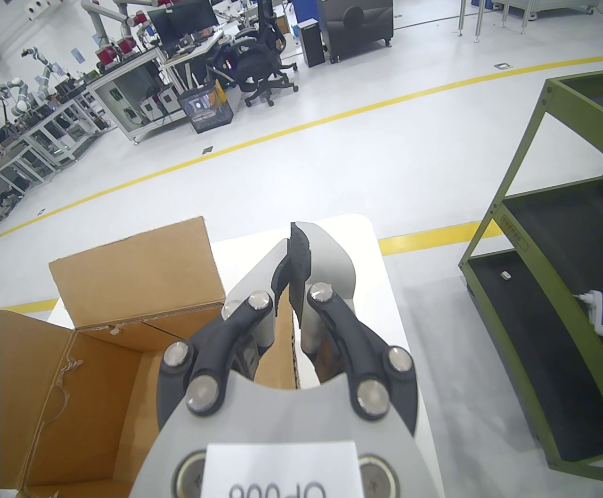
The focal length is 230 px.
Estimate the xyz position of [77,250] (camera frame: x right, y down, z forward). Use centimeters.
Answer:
(-197.7, 6.7, 201.9)

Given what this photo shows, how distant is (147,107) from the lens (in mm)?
2924

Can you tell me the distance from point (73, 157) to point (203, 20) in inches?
125.46

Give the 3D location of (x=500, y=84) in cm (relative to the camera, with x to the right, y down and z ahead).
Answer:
(168.4, -127.4, 162.1)

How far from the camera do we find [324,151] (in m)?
1.768

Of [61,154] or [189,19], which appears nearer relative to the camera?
[189,19]

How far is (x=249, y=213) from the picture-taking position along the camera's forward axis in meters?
1.601

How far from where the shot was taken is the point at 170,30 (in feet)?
7.960

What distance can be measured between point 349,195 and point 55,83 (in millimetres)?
5972

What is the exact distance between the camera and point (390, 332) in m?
0.367

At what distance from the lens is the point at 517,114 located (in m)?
1.381

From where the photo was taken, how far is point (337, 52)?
2.719m

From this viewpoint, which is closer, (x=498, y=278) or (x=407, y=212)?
(x=498, y=278)

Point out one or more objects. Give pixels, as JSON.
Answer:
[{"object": "green cart", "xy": [541, 235]}]

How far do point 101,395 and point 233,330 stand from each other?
1.657ft

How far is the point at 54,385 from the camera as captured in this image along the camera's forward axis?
0.324m

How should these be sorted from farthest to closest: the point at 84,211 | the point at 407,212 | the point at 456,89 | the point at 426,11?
1. the point at 426,11
2. the point at 84,211
3. the point at 456,89
4. the point at 407,212

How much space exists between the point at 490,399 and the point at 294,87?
10.114 ft
